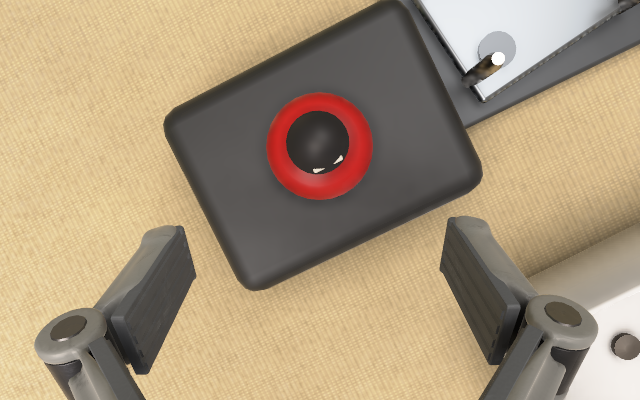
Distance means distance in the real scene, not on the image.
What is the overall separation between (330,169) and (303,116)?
29mm

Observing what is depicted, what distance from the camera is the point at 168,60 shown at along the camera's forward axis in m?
0.278

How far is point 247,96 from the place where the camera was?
20.7 centimetres

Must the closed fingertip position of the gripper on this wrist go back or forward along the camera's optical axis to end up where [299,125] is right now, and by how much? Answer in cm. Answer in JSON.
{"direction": "forward", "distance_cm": 3.6}

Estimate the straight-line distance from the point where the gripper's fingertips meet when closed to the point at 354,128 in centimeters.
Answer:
7.8

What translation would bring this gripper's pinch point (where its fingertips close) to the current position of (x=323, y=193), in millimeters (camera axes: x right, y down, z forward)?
(3, -21, 58)

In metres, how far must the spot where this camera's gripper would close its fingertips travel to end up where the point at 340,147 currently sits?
0.057

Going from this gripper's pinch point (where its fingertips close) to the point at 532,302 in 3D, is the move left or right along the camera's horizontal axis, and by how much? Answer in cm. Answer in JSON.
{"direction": "right", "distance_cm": 5.6}

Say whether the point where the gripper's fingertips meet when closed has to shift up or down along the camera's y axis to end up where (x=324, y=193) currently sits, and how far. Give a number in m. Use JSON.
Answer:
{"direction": "up", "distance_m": 0.021}

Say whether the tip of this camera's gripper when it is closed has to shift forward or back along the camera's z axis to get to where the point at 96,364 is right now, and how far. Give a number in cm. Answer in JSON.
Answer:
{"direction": "back", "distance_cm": 5.5}

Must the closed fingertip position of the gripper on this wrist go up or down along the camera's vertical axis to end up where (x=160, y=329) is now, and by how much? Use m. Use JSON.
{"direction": "down", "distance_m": 0.023}

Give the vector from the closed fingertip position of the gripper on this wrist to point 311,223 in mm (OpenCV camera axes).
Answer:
(-4, -4, 75)

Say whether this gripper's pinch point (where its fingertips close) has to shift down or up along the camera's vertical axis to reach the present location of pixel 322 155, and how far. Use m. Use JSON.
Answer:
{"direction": "up", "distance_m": 0.039}

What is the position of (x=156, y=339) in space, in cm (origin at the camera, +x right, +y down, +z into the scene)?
(-5.0, 4.3, 10.8)

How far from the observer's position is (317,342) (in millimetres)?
286

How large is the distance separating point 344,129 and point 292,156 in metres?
0.029

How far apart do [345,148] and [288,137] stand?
2.9cm

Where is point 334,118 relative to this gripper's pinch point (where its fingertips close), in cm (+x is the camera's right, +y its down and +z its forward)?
(0.9, -5.8, 3.9)

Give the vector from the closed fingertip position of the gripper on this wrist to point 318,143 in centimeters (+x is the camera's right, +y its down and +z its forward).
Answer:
(0.1, -4.4, 3.1)

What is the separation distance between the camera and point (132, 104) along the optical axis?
0.923 feet
